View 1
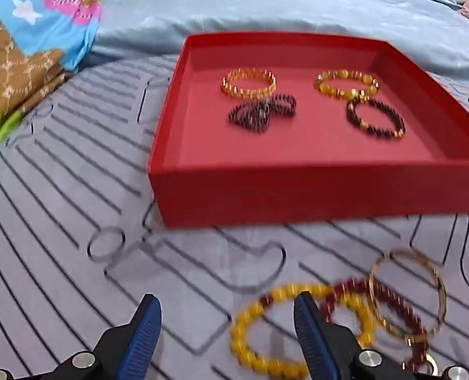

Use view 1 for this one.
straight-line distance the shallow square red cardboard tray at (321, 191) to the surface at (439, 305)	10.0 centimetres
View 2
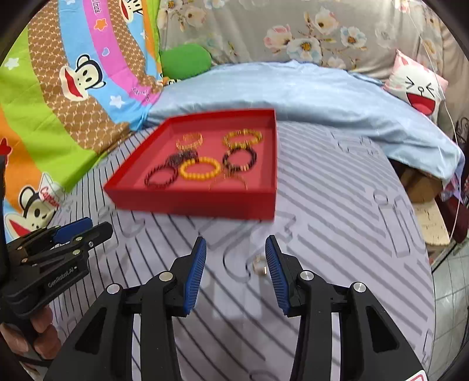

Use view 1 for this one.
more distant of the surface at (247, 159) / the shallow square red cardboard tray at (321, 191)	the surface at (247, 159)
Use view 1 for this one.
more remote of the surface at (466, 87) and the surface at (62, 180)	the surface at (466, 87)
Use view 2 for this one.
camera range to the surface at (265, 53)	87.9 centimetres
